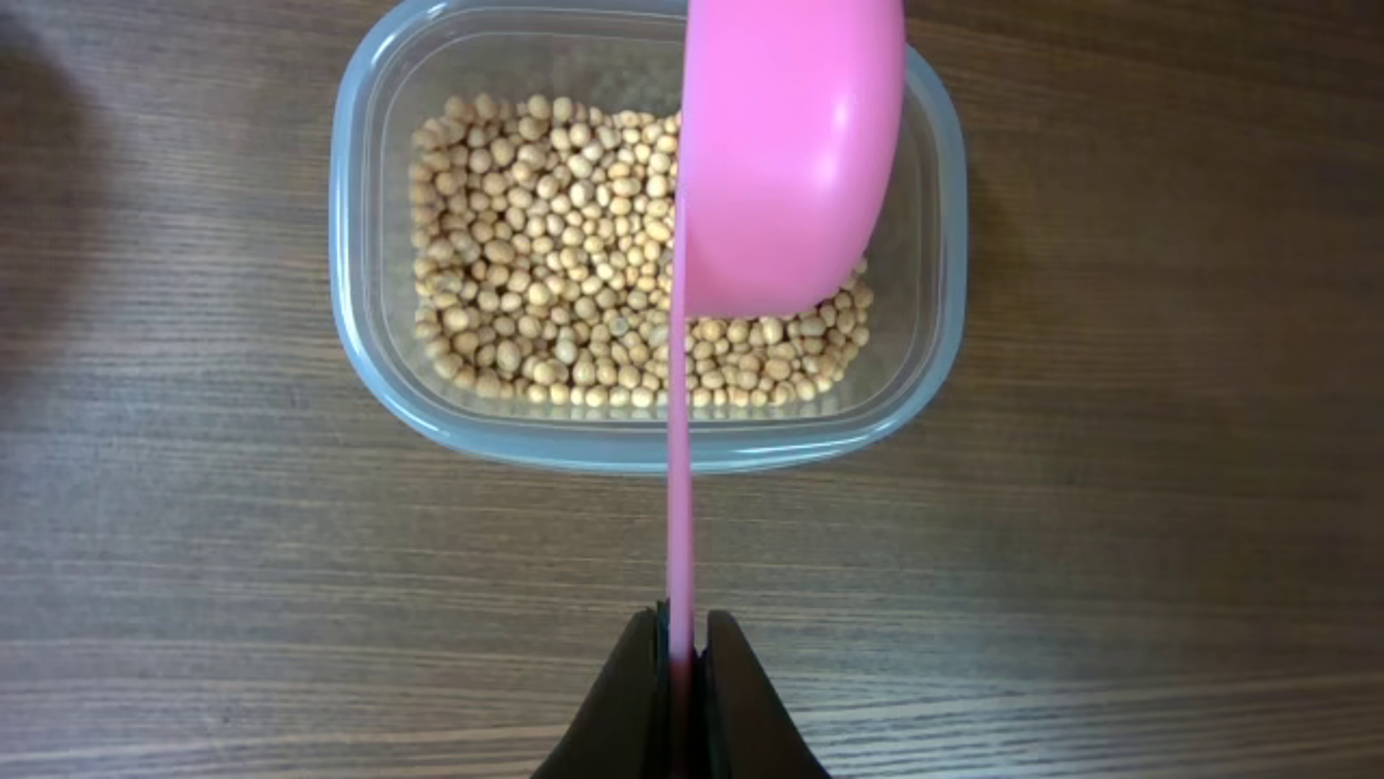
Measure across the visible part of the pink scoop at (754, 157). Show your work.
Physical size: about 3.1 cm
Edge pixels: (680, 157), (892, 157)
Size in the image = 892 - 680 = 212 px
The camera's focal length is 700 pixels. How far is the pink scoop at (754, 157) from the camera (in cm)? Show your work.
Distance = focal length * physical size / size in the image = 700 * 3.1 / 212 = 10.2 cm
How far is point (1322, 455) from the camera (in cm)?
30.0
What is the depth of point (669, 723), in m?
0.073
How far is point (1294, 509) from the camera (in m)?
0.298
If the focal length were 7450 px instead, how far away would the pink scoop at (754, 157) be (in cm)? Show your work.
Distance = focal length * physical size / size in the image = 7450 * 3.1 / 212 = 108.9 cm
